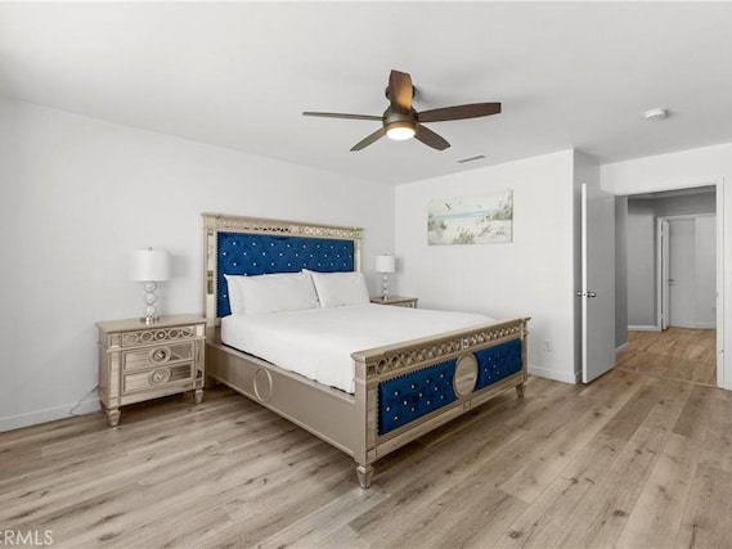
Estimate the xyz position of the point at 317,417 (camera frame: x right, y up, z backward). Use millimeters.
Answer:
(-305, -905, -2364)

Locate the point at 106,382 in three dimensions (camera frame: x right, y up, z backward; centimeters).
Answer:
(-199, -83, -293)

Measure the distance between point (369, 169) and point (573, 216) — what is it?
2407mm

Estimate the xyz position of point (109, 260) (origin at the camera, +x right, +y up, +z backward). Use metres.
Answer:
(-2.18, 0.12, -3.27)

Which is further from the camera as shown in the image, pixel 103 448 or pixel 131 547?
pixel 103 448

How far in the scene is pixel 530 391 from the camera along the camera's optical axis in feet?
11.7

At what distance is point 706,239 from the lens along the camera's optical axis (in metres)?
6.54

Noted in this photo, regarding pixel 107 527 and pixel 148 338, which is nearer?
pixel 107 527

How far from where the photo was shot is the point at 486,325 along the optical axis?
2900mm

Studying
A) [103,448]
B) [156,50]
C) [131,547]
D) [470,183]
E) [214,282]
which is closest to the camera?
[131,547]

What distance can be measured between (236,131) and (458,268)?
308cm

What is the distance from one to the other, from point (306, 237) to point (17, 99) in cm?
264

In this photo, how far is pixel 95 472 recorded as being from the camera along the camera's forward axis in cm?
227

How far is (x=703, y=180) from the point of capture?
361 cm

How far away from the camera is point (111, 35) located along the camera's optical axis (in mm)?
2026

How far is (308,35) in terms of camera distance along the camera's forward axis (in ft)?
6.46

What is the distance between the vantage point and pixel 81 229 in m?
3.14

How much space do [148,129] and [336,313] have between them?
2.38 m

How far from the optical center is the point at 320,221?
472 centimetres

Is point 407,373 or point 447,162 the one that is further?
point 447,162

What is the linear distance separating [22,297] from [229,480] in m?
2.18

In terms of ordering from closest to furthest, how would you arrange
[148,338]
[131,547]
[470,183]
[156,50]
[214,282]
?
[131,547], [156,50], [148,338], [214,282], [470,183]

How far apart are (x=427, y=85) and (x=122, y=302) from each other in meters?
3.08
